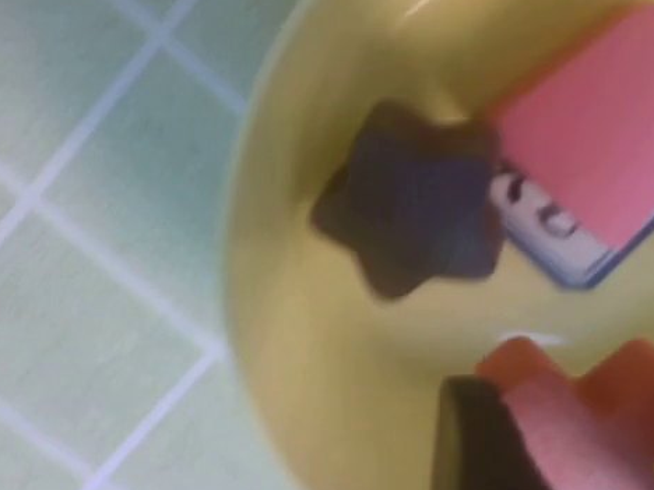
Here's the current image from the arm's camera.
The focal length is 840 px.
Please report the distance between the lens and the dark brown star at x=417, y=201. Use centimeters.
~14.4 cm.
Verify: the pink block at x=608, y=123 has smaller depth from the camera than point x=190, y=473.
Yep.
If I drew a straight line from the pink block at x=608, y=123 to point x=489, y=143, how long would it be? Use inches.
~1.0 in.
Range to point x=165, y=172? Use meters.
~0.171 m.
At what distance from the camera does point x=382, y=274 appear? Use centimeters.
~15.4 cm.
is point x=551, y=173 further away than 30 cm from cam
Nope.
